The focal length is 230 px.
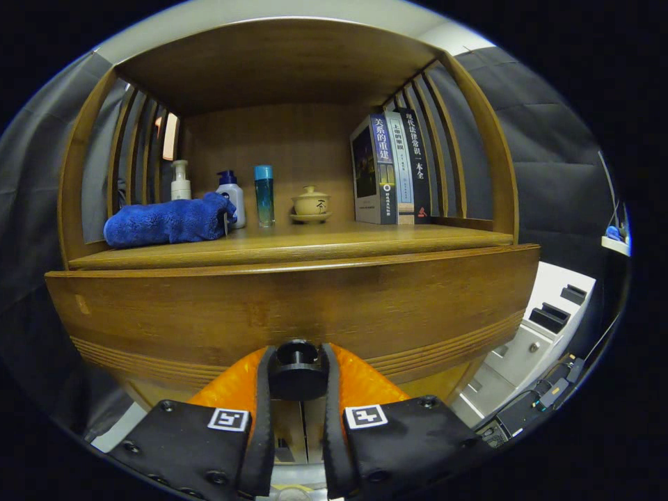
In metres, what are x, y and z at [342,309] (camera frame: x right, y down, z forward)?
(0.006, 0.045, 0.149)

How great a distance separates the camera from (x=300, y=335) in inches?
5.78

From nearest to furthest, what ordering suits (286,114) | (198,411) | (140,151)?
(198,411)
(140,151)
(286,114)

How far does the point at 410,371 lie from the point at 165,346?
0.705 feet

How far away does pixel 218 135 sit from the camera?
1.433 feet

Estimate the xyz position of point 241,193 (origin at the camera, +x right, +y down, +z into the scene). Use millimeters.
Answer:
(-186, -138, 426)

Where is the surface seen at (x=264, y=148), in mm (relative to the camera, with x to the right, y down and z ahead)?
(-155, -280, 471)

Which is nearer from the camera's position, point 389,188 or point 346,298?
point 346,298

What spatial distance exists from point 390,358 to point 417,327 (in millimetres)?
37

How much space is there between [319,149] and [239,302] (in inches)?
19.07

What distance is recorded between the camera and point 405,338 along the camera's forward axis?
0.17 m

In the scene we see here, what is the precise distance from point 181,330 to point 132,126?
1.306ft

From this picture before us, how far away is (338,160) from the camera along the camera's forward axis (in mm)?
514

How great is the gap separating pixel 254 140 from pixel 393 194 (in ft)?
1.16

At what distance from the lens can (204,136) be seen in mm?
427

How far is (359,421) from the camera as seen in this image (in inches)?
2.28

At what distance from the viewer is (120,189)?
0.727 feet

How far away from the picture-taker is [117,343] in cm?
11.7

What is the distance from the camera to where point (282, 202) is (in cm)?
51.0

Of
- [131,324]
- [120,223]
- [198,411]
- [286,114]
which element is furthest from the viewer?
[286,114]

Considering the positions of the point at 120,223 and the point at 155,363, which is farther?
the point at 120,223

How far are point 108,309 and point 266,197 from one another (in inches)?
14.50

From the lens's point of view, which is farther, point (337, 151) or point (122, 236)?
point (337, 151)
